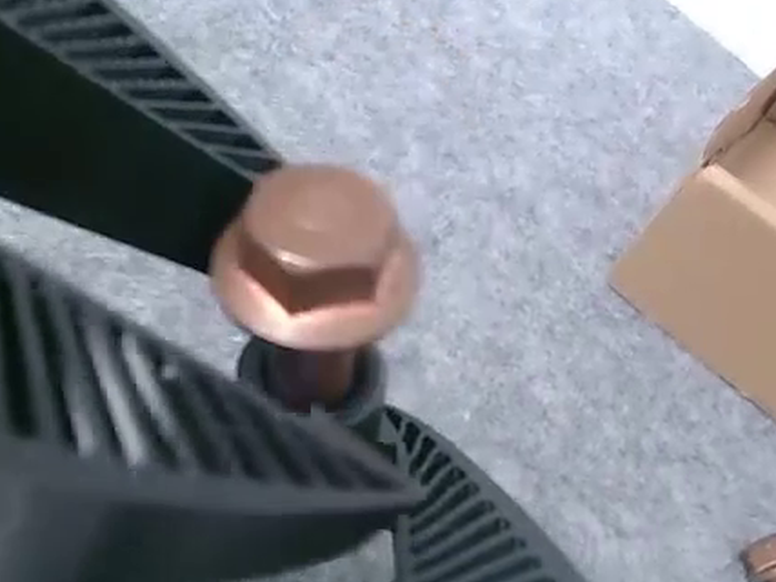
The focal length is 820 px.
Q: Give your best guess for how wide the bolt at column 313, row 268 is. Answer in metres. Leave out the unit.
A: 0.019
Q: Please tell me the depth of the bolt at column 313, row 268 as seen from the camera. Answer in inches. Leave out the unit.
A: 3.0
